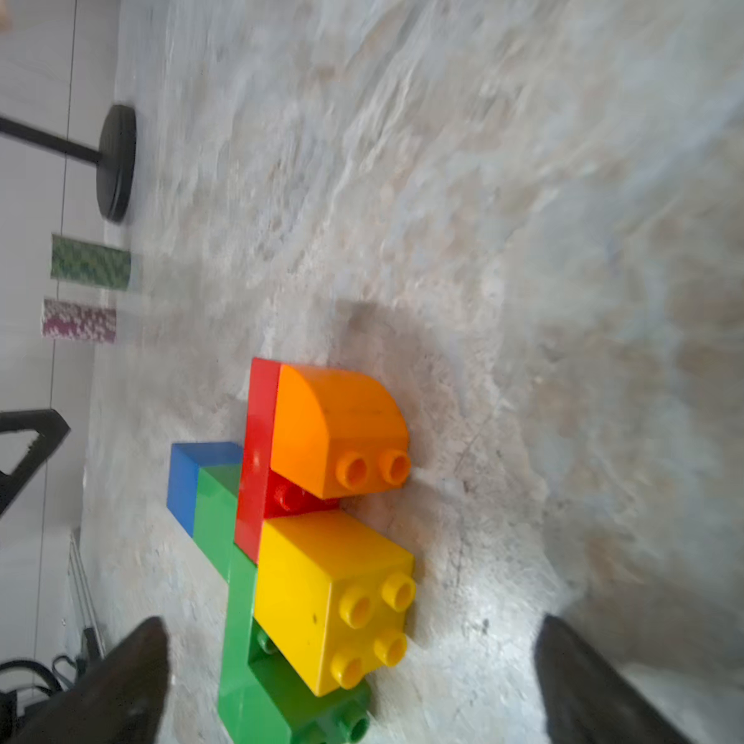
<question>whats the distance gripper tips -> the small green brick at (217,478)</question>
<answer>approx. 3.9 in</answer>
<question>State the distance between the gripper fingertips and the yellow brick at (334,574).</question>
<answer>approx. 0.7 in</answer>
